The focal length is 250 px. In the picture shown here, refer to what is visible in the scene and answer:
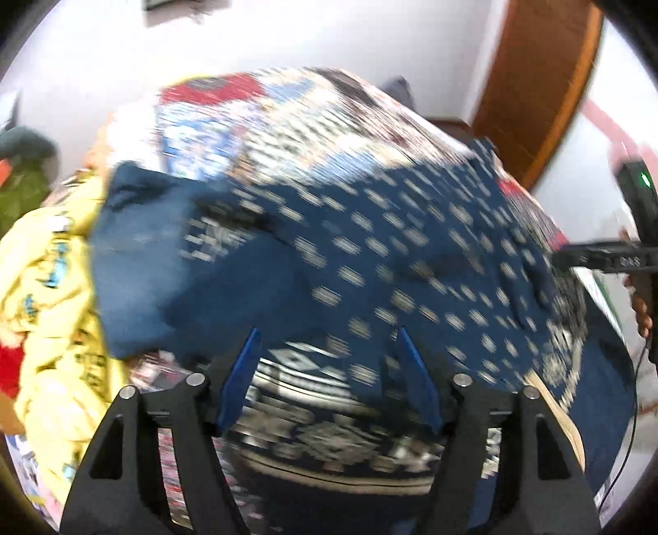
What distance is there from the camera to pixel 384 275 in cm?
22.3

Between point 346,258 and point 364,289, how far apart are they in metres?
0.034

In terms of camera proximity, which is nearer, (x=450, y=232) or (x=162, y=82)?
(x=450, y=232)

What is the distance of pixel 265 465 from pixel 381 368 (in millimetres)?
113

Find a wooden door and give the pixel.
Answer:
(543, 82)

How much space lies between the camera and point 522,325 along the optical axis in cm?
19.6

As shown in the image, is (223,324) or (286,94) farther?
(286,94)

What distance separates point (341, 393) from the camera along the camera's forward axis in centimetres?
16.6

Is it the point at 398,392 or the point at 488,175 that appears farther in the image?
the point at 488,175

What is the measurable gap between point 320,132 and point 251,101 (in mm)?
215

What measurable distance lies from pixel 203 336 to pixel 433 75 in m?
1.959

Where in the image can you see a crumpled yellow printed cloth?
(54,280)

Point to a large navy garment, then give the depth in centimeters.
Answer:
[370,255], 23.1 centimeters

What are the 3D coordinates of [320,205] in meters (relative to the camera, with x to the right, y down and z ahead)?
(-0.009, -0.064, 0.256)

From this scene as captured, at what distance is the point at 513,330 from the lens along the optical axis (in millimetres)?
193

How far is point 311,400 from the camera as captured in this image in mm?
165

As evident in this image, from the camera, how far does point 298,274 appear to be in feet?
0.729

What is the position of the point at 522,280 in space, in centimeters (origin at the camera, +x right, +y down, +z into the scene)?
(22.7, 1.6, 23.2)

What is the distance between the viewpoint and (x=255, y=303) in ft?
0.689

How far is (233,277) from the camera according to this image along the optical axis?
224mm
